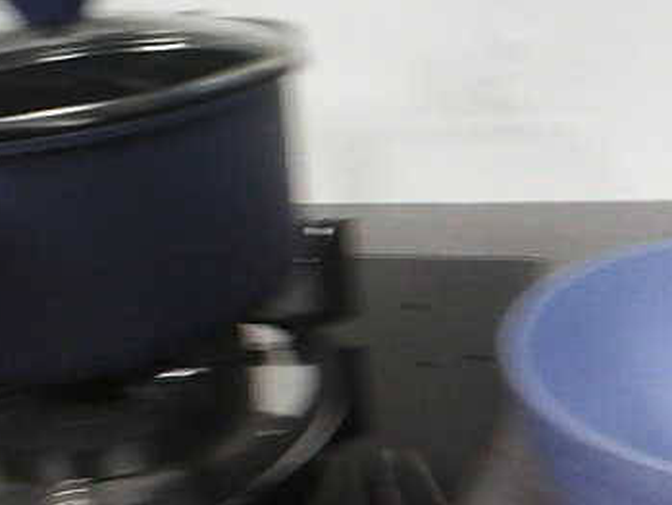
Relative to the camera, pixel column 222, row 247 is deeper than pixel column 555, row 434 by 7 cm.
Relative to the camera, pixel column 357, row 428 is deeper than pixel column 83, row 151 by 9 cm.
Relative to the camera, pixel column 151, row 415 is deeper than pixel column 87, row 205 by 6 cm.
